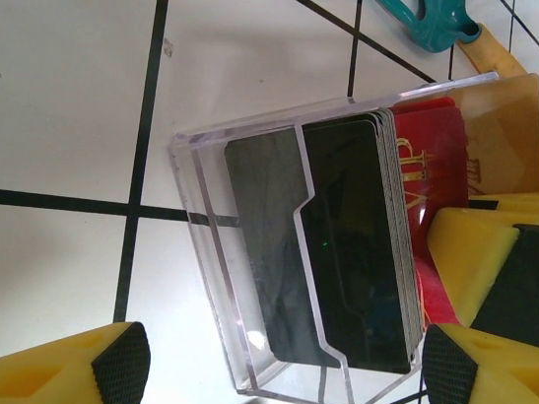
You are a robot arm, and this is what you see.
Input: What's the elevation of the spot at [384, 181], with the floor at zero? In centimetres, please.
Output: 5.7 cm
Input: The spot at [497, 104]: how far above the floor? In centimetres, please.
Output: 6.8 cm
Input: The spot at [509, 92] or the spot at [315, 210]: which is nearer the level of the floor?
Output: The spot at [315, 210]
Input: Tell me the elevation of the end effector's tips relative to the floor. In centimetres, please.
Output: 5.8 cm
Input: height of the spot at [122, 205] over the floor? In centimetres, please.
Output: 0.0 cm
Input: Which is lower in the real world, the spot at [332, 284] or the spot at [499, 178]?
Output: The spot at [332, 284]
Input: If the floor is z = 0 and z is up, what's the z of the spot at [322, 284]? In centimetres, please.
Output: 3.5 cm
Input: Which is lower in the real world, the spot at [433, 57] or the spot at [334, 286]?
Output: The spot at [433, 57]
